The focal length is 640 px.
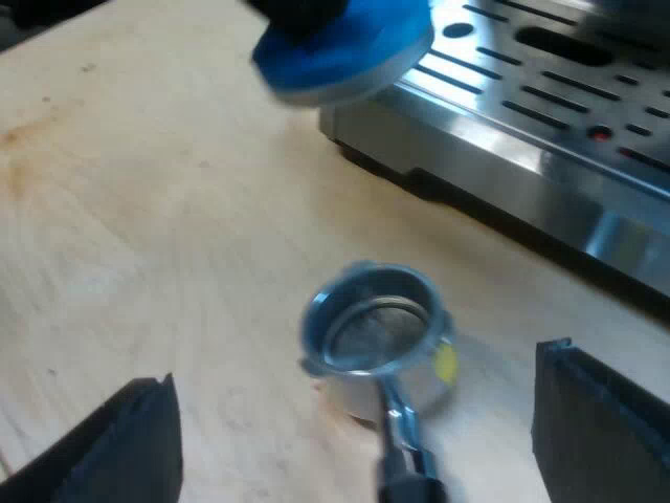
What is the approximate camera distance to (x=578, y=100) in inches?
11.84

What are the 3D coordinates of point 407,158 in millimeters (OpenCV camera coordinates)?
(33, -55, 335)

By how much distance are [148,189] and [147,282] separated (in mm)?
81

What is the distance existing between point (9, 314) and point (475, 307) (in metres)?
0.24

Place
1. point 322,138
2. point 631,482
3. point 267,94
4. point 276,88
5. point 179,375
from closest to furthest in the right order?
point 631,482 → point 276,88 → point 179,375 → point 322,138 → point 267,94

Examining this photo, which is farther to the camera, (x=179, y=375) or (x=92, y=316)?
(x=92, y=316)

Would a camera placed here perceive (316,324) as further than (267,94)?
No

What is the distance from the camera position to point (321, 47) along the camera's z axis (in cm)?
15.4

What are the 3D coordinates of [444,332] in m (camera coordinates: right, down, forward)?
(0.039, 0.027, 0.247)

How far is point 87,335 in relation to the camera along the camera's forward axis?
1.068 ft

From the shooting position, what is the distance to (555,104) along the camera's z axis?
0.30 m

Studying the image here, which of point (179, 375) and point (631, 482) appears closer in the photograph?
point (631, 482)

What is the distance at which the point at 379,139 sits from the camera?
13.64 inches

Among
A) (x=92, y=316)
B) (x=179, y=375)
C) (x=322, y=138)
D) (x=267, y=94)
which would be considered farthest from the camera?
(x=267, y=94)

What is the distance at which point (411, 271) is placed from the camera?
26.9 centimetres

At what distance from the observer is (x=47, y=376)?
31.2 centimetres

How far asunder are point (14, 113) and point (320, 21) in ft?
1.38

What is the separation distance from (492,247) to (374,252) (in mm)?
60

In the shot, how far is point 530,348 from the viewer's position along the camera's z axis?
0.28m

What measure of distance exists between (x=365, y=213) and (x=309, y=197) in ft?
0.12

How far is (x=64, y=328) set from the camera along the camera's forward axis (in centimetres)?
33.2

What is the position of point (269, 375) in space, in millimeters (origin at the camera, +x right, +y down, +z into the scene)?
(-34, 51, 291)

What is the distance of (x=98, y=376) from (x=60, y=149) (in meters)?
0.21
